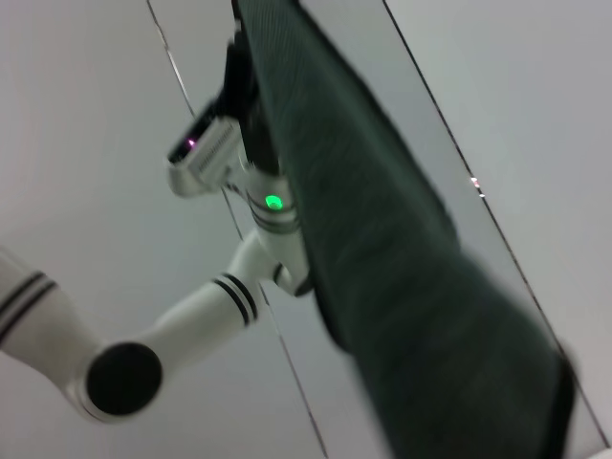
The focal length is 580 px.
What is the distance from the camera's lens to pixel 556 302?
863mm

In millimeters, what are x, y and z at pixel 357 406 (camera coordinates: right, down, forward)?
(64, 249, 823)

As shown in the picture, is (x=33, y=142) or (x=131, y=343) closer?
(x=131, y=343)

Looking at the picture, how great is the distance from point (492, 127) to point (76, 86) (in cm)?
64.0

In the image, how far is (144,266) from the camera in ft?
2.745

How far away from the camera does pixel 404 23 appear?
0.977 metres

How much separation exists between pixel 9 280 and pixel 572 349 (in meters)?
0.755

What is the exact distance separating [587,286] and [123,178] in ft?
2.231

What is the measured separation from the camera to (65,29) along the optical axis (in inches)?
36.79

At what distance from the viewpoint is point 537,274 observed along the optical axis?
878 millimetres

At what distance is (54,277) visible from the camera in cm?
81.6

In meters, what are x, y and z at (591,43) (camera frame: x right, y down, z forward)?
(0.324, -0.218, 0.679)

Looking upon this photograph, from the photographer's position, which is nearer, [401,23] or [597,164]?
[597,164]

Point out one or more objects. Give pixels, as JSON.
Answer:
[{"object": "towel", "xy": [403, 286]}]

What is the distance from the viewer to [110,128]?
0.892 metres

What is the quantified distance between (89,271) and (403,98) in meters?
0.562

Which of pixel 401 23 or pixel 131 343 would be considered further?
pixel 401 23

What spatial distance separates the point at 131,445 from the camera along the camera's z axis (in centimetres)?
77.1
